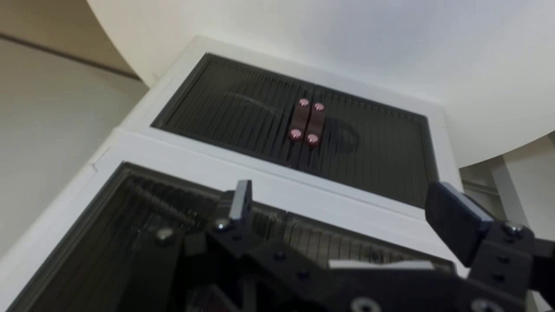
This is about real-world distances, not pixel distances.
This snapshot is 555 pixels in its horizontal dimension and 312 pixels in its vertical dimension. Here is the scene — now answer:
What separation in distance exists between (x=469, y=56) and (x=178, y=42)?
506mm

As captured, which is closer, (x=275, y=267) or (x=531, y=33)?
(x=275, y=267)

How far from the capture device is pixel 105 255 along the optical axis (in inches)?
11.97

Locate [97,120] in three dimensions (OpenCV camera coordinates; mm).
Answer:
(-442, -90, 782)

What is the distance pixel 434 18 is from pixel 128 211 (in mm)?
497

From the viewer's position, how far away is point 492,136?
0.606 metres

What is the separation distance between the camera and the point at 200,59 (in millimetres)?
556

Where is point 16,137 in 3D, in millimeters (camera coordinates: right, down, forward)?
(-575, -43, 702)

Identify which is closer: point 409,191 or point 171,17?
point 409,191

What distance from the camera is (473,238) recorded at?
12.6cm

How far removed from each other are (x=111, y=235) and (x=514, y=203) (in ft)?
2.764

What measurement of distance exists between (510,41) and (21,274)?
2.185 feet

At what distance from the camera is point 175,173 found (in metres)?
0.384

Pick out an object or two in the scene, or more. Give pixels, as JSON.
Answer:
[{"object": "bottom handles", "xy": [299, 118]}]

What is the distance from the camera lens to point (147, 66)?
0.659m

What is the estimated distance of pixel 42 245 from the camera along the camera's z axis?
0.966 ft

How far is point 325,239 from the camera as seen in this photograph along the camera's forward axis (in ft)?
1.236

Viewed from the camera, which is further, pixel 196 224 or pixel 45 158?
pixel 45 158
